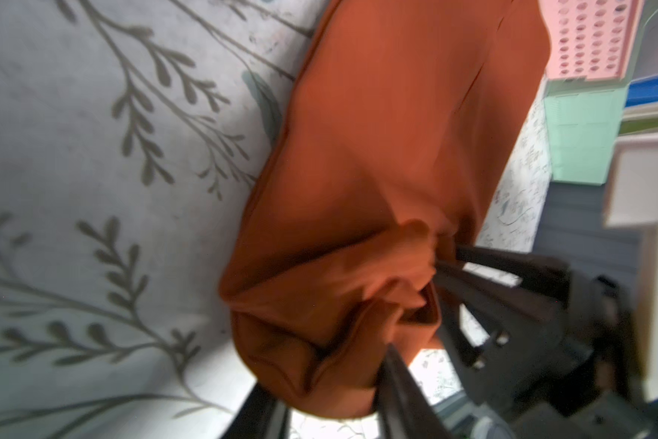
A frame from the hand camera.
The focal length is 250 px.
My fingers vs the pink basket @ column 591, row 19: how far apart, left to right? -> Around 29.7 cm to the right.
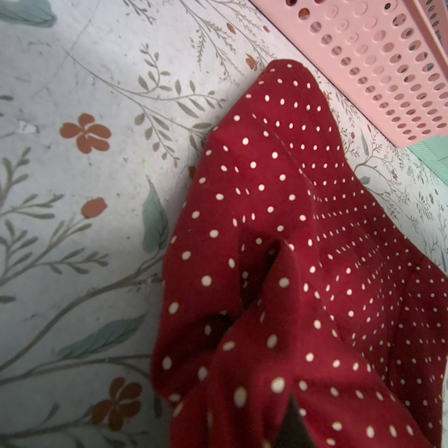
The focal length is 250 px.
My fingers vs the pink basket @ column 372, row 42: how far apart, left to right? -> Around 11.0 cm to the right.
